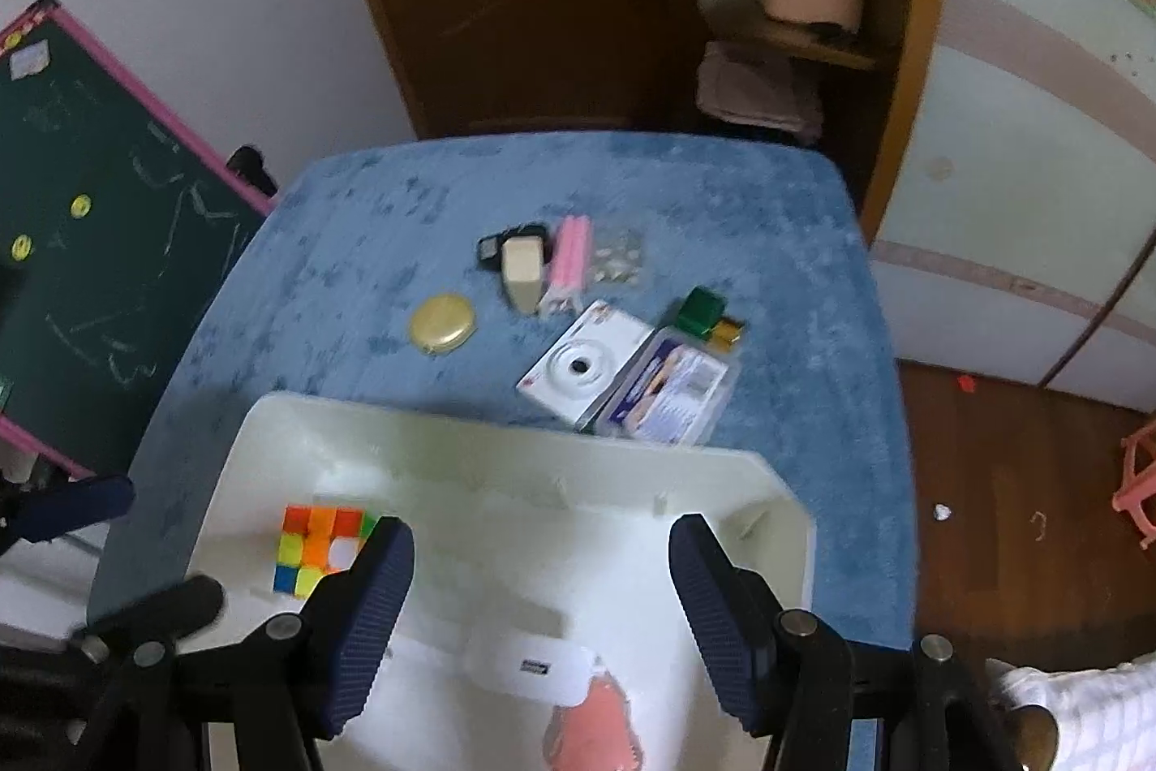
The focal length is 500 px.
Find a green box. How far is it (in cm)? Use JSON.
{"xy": [700, 311], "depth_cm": 30.9}
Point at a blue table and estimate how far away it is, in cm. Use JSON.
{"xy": [374, 228], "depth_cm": 46.6}
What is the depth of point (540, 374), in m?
0.322
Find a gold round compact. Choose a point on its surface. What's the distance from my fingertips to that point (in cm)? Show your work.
Where the fingertips would meet: pixel (547, 534), depth ≈ 12.9 cm
Gold round compact: pixel (443, 323), depth ≈ 36.5 cm
Forward = object depth - fingertip depth = 36.5 - 12.9 = 23.6 cm
Right of the fingertips ≈ -7.5 cm
Down from the fingertips ≈ -9.0 cm
Straight-line distance = √(forward² + right² + down²) = √(23.6² + (-7.5)² + (-9.0)²) = 26.3 cm
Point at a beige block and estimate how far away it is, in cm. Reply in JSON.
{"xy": [522, 269], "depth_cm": 33.1}
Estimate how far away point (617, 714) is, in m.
0.213
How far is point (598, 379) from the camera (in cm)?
30.9
